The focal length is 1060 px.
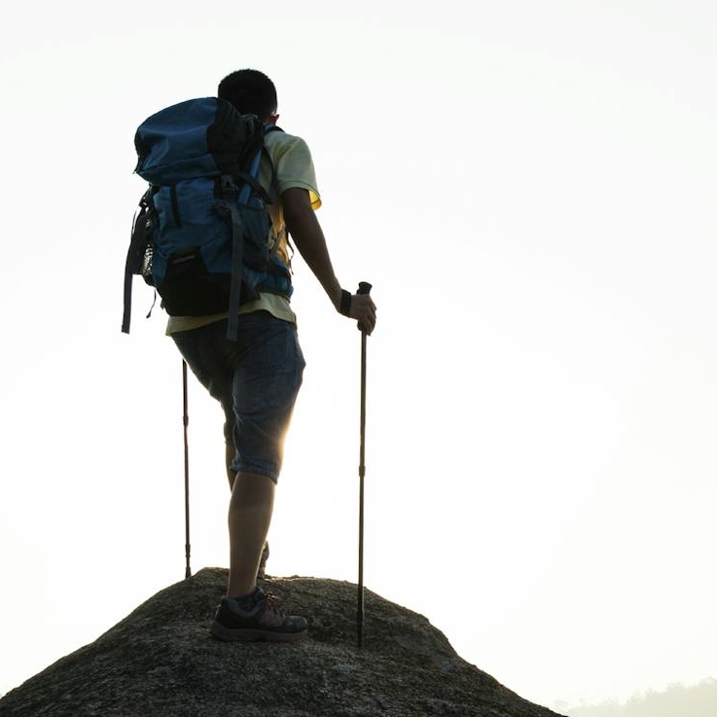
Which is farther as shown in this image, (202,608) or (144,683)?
(202,608)

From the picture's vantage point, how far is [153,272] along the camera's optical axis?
5.76 m

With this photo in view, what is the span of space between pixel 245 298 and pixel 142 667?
1.95m

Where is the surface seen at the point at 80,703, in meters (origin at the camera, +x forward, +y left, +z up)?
(5.10, 1.32, -1.65)

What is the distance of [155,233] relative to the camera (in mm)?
5736

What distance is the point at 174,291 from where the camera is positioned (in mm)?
5660

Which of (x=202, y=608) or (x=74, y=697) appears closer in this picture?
(x=74, y=697)

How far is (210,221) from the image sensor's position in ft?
18.2

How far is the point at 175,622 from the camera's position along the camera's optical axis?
6.31m

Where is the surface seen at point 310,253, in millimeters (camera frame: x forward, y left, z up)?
(5962, 247, 561)

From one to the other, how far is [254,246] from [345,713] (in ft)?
7.83

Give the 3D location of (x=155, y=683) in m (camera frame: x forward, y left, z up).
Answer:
(5.16, 0.98, -1.57)

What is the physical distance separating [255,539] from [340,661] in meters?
0.83

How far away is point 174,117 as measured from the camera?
5939 millimetres

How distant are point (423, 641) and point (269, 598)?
117 cm

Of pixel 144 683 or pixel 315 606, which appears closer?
pixel 144 683

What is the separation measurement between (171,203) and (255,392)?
3.38ft

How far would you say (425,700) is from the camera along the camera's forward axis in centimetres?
537

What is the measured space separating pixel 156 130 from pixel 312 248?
100cm

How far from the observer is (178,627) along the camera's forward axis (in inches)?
241

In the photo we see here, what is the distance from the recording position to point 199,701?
4.90m
